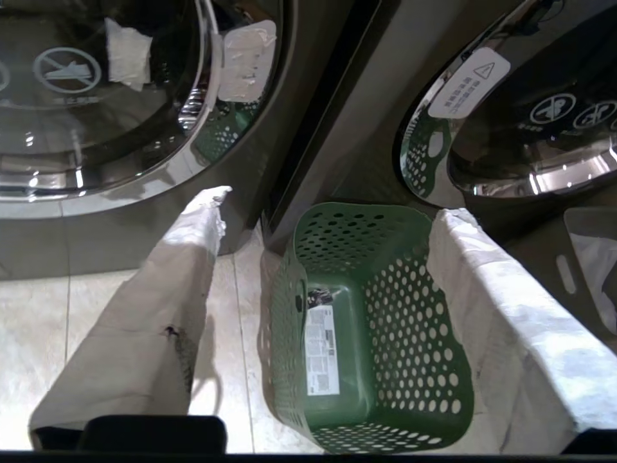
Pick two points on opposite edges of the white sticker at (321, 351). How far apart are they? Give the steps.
Actual size ≈ 18.7 cm
Endpoints: (319, 306), (323, 395)
Size in pixels = √((323 − 319)² + (395 − 306)²) = 89 px
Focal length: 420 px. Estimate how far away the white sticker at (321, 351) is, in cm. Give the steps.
Distance from the camera = focal length × actual size / size in pixels = 420 × 18.7 / 89 = 88.2 cm
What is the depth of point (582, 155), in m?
0.72
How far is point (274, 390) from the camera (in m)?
0.82
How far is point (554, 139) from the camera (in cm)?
64.8
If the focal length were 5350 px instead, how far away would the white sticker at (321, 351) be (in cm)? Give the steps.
Distance from the camera = focal length × actual size / size in pixels = 5350 × 18.7 / 89 = 1124.1 cm
